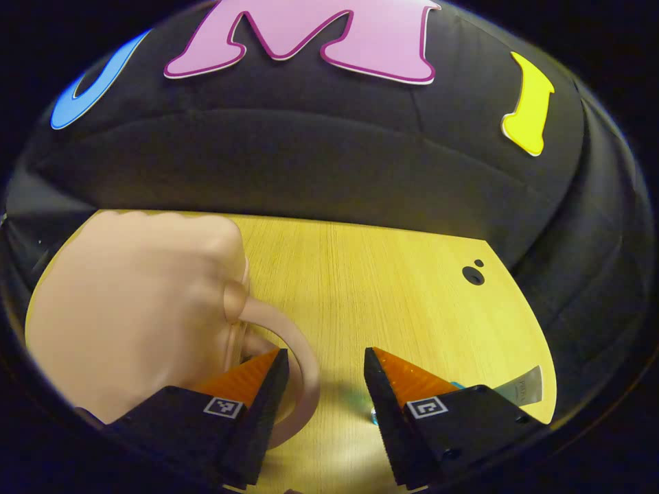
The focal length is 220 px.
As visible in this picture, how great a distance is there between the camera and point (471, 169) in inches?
11.98

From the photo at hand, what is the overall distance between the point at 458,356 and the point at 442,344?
3.4 cm

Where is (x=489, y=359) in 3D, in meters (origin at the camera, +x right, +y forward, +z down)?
(0.248, 0.227, 0.195)

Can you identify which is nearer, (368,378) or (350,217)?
(368,378)

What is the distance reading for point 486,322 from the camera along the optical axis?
0.930 ft

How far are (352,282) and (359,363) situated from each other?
0.140 meters

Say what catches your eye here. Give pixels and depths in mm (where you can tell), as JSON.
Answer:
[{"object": "teal bottle", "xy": [373, 413]}, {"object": "pale pink suitcase", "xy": [128, 309]}, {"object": "flat tube", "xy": [523, 391]}, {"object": "wooden table", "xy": [368, 288], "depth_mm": 320}]

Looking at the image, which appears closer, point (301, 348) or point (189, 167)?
point (301, 348)

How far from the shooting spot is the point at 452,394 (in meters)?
0.065

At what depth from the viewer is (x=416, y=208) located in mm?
384

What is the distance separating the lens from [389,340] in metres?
0.255

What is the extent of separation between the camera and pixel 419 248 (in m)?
0.408

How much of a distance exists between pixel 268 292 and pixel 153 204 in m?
0.341

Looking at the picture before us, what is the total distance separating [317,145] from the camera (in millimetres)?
285

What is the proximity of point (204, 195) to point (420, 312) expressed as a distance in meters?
0.428

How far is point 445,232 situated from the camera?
43.9 cm

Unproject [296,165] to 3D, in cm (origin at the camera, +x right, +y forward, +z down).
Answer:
(-4.9, 31.3, -14.2)

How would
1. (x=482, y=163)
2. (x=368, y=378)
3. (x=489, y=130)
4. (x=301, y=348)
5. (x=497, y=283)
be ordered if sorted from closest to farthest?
(x=368, y=378)
(x=301, y=348)
(x=489, y=130)
(x=482, y=163)
(x=497, y=283)
